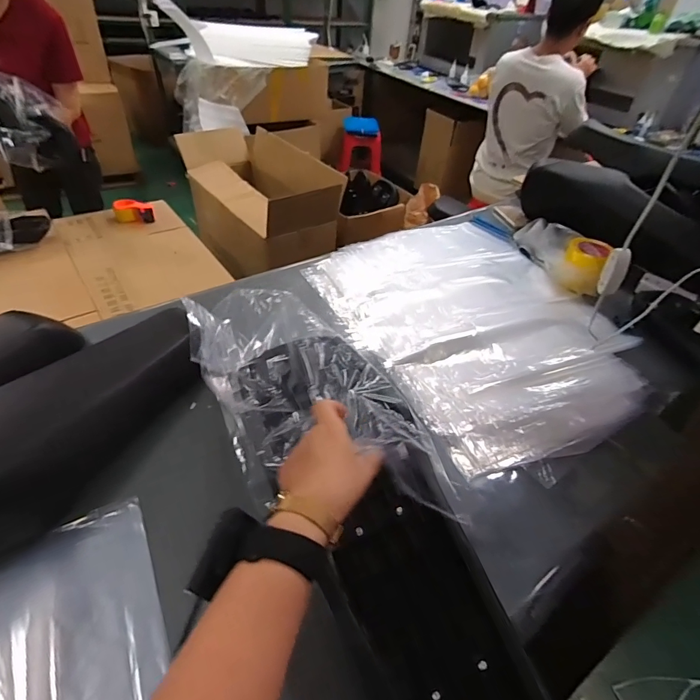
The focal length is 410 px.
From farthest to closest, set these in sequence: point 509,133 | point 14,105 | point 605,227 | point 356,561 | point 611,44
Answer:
point 611,44, point 509,133, point 14,105, point 605,227, point 356,561

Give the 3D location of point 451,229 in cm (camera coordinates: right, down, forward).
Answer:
(29.1, -34.4, 118.4)

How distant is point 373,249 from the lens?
1076 mm

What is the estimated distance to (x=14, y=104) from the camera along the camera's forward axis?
1.128 metres

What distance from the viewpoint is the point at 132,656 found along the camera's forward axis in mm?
427

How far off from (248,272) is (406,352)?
1263 mm

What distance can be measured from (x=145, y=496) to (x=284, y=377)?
0.888ft

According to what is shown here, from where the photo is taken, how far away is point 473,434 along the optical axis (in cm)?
65.3

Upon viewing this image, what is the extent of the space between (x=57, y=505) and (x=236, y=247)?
1.501 meters

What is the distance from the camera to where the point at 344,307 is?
87.4 cm

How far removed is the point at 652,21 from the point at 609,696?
280.4 centimetres

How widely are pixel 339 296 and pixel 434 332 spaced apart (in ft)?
0.745

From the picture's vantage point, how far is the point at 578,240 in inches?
39.27

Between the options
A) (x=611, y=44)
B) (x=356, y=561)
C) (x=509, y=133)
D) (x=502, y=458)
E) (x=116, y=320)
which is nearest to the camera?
(x=356, y=561)

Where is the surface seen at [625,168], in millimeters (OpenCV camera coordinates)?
(730, -479, 1093)

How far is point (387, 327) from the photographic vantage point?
853mm

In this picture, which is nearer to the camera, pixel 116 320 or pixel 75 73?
pixel 116 320

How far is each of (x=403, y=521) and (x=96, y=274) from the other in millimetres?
1271

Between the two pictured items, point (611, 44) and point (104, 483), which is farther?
point (611, 44)

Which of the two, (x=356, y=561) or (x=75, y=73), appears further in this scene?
(x=75, y=73)

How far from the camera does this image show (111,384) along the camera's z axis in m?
0.611

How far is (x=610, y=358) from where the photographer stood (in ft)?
2.602

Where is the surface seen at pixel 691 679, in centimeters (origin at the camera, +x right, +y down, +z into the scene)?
(92.4, 89.1, 111.9)
